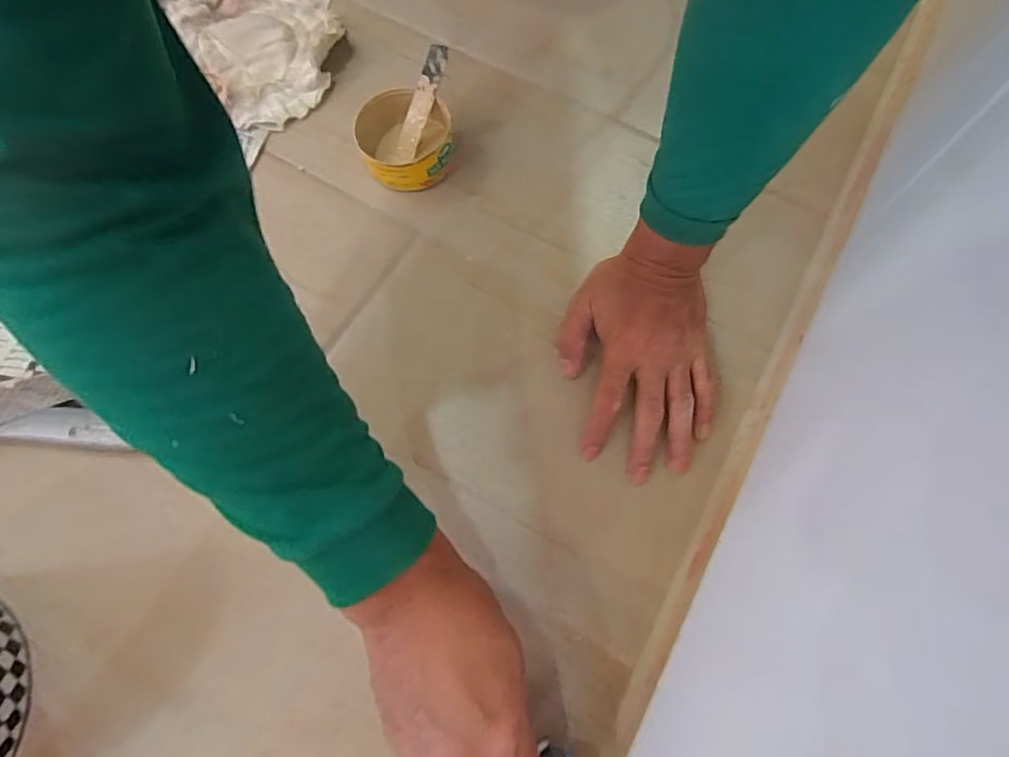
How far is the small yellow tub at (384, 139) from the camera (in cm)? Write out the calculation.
Endpoints: (403, 88), (403, 192)
Real size ≈ 9.5 cm
Size in the image = 192 − 88 = 104 px
Focal length ≈ 560 px
Distance from the camera = focal length × real size ÷ size in the image = 560 × 9.5 ÷ 104 = 51.2 cm
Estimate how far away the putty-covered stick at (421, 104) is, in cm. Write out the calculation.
Endpoints: (443, 44), (400, 164)
Real size ≈ 11.6 cm
Size in the image = √((443 − 400)² + (164 − 44)²) = 127 px
Distance from the camera = focal length × real size ÷ size in the image = 560 × 11.6 ÷ 127 = 51.1 cm
